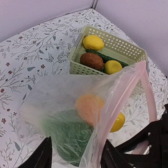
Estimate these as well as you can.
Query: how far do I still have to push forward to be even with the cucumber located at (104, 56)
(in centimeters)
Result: 40
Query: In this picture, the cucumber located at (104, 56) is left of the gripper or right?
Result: right
